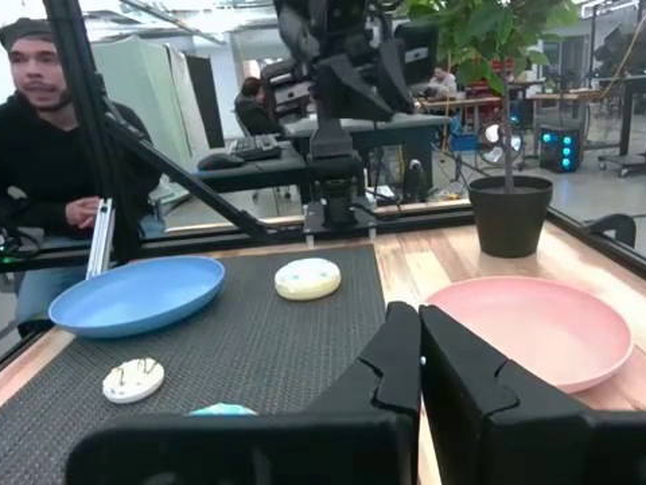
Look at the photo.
In the gripper's forward direction, the gap from the tips to the pink plate @ (555, 329) measures 277 millimeters.
The off-center distance of the pink plate @ (555, 329) from the gripper centerline is 166 millimeters right.
